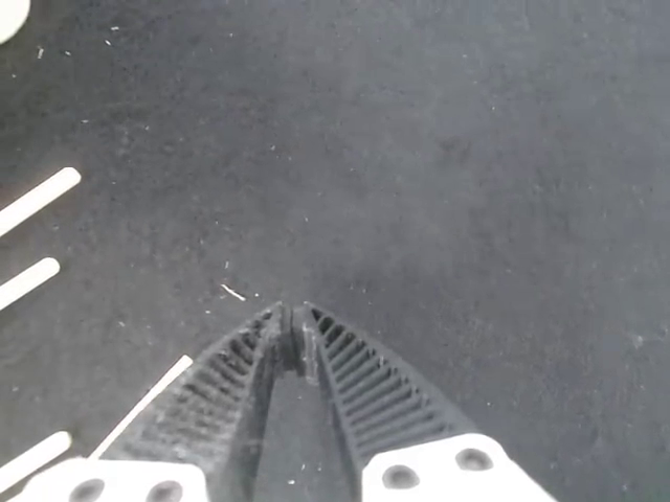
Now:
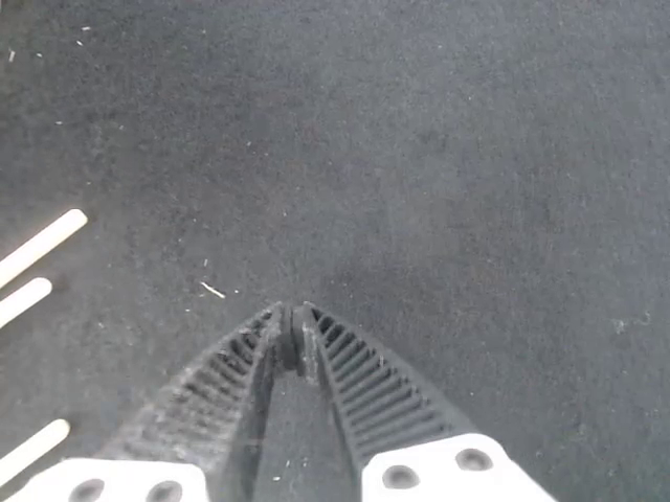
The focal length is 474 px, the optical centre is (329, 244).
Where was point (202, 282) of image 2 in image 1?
[223, 285]
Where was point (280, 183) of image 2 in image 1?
[302, 188]
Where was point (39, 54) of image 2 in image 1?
[67, 53]
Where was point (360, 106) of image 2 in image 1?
[384, 113]
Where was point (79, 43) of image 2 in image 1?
[107, 42]
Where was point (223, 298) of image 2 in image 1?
[243, 301]
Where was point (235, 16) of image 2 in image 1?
[262, 20]
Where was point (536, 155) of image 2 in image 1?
[558, 166]
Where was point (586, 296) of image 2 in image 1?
[605, 309]
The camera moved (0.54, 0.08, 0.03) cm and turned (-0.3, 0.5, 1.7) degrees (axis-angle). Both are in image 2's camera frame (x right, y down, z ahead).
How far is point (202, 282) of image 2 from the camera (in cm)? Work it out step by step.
Same point in image 1: (223, 285)
Lens distortion: small
Corrected for the turn = (223, 285) rotated by (0.3, -0.5, -1.7) degrees = (220, 286)
Shift in x = 220 - 202 = 18 px
Pixels from centre = 220 - 329 = -109 px
Depth = (focal length · move right - pixels from centre · move ahead) / shift = (474 · 0.54 - (-109) · 0.03) / 18 = (255.96 - (-3.27)) / 18 = 259.23 / 18 = 14.4 cm
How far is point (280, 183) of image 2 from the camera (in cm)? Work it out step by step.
Same point in image 1: (302, 188)
Lens distortion: small
Corrected for the turn = (302, 188) rotated by (0.3, -0.5, -1.7) degrees = (296, 186)
Shift in x = 296 - 280 = 16 px
Pixels from centre = 296 - 329 = -33 px
Depth = (focal length · move right - pixels from centre · move ahead) / shift = (474 · 0.54 - (-33) · 0.03) / 16 = (255.96 - (-0.99)) / 16 = 256.95 / 16 = 16.1 cm
